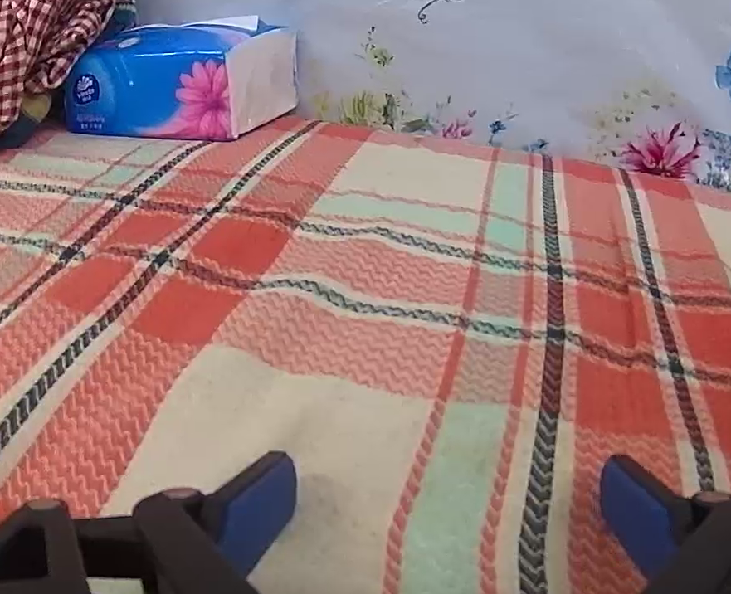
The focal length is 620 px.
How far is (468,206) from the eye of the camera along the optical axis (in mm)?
288

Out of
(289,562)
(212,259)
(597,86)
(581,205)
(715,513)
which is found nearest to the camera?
(715,513)

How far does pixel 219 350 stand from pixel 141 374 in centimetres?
2.6

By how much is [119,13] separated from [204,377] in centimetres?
31.5

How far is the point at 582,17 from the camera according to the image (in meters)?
0.348

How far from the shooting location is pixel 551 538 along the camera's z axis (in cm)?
13.7

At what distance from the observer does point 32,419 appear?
0.524 feet

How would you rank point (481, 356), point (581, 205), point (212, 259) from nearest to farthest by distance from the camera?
point (481, 356) → point (212, 259) → point (581, 205)

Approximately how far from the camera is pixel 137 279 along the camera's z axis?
0.731ft

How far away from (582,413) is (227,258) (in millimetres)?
144

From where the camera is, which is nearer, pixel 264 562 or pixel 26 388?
pixel 264 562

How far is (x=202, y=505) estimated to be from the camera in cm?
10.0

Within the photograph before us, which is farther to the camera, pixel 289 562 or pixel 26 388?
pixel 26 388

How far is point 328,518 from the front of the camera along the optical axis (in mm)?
141

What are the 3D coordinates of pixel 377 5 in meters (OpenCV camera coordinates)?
(0.004, -0.192, 0.377)

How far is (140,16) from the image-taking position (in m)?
0.415

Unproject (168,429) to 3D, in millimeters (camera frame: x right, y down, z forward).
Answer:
(-55, 36, 163)

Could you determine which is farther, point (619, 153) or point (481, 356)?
point (619, 153)

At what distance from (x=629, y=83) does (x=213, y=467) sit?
0.348 metres

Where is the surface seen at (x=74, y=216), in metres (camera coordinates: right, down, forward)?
(-0.137, -0.038, 0.264)

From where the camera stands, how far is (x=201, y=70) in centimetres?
33.0

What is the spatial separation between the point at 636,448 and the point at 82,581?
0.492 ft

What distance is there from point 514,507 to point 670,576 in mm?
81
